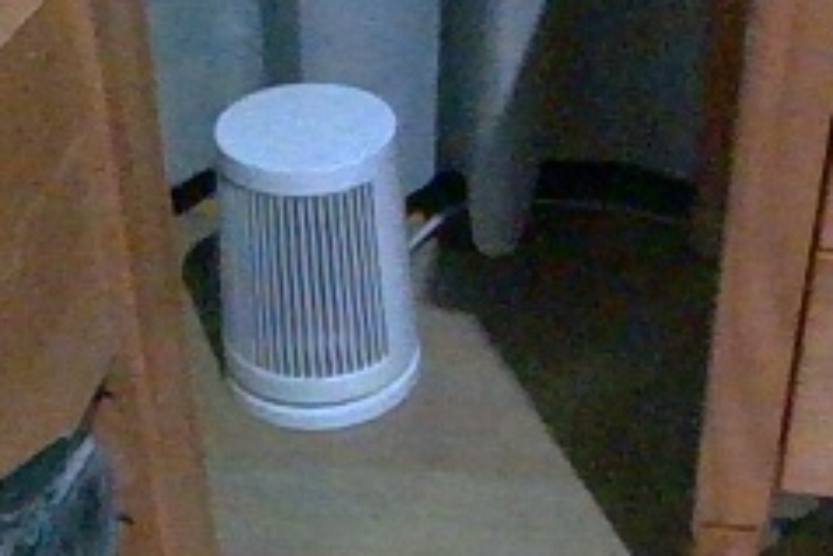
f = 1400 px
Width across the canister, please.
115 mm
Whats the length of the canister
221 mm
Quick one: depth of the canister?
843 mm
